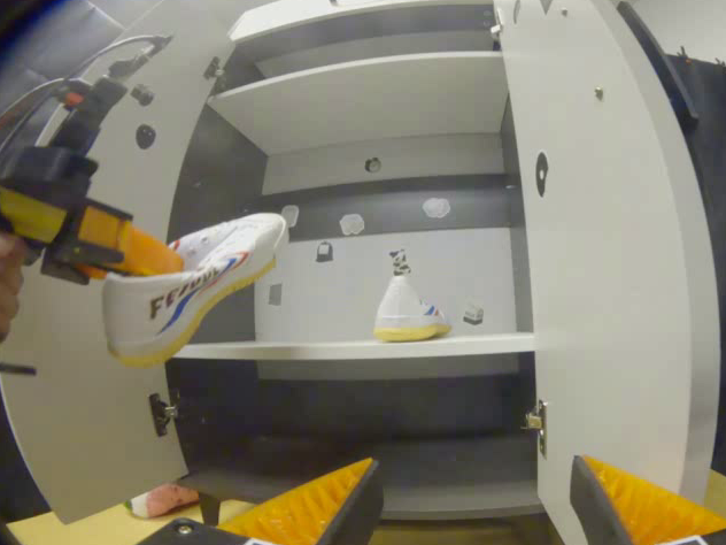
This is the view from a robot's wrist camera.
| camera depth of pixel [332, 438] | 0.563 m. |
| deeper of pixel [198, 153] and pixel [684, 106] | Pixel [684, 106]. |
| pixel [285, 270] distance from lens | 0.724 m. |
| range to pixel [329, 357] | 0.367 m. |
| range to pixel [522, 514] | 0.266 m. |
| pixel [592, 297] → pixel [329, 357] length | 0.266 m. |
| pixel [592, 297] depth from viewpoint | 0.171 m. |
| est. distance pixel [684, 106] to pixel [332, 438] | 1.313 m. |
